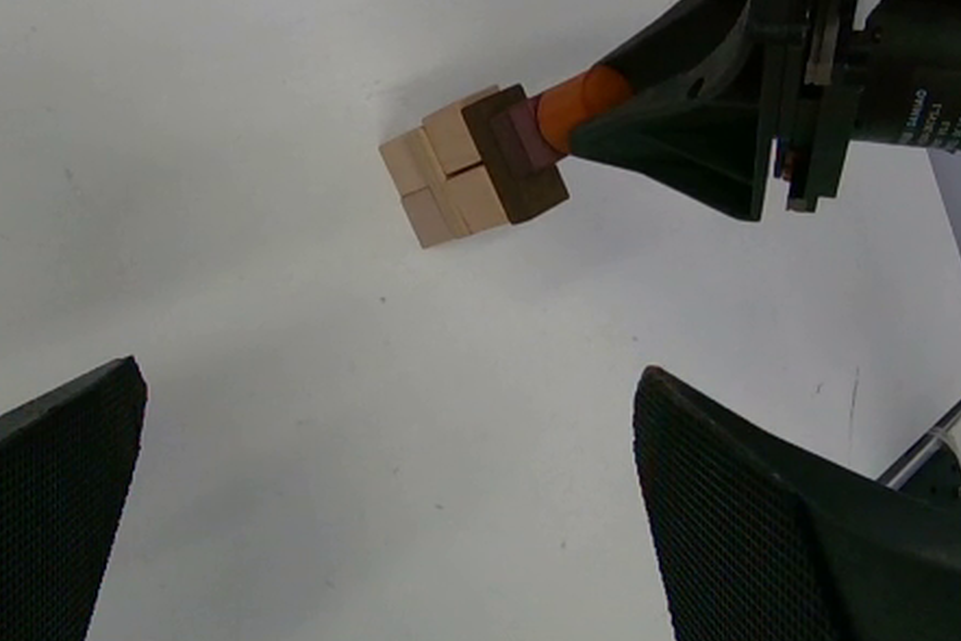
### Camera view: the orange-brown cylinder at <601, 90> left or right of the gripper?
right

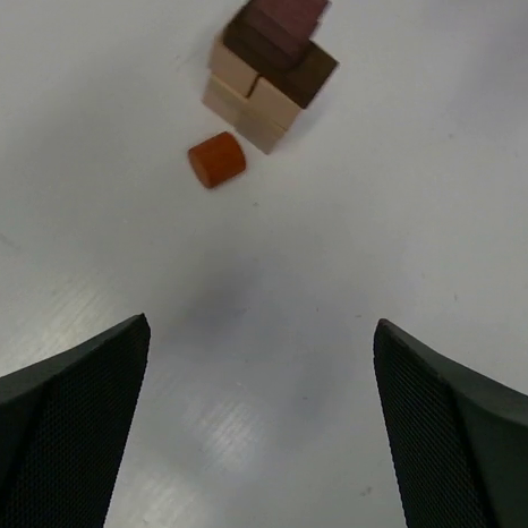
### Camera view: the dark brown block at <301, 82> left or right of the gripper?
right

